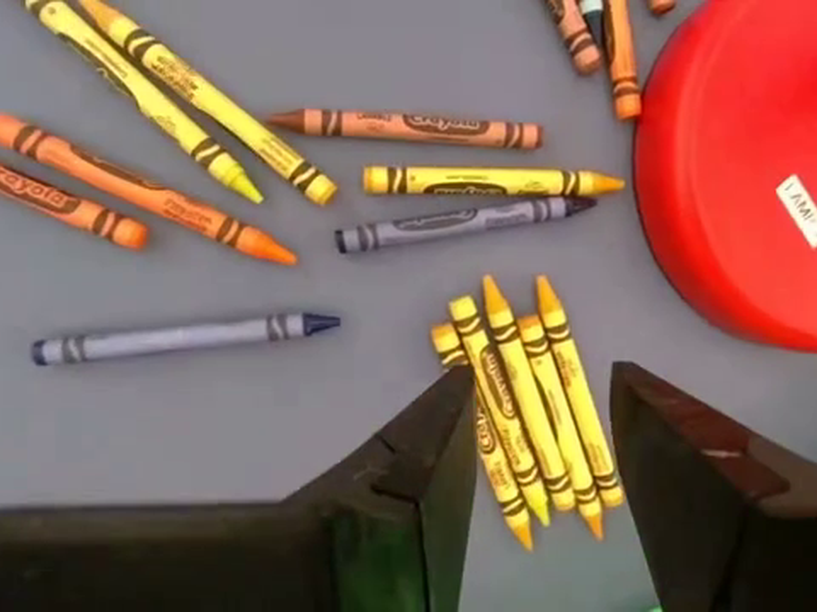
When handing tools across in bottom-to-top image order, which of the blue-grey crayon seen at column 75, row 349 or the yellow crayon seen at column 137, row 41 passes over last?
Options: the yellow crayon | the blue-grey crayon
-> the yellow crayon
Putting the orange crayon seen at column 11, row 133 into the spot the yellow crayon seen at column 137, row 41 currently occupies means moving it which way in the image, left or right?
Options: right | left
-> right
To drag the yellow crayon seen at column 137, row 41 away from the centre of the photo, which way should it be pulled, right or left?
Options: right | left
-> left
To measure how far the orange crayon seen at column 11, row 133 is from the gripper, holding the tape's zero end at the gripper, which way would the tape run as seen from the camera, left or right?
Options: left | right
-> left
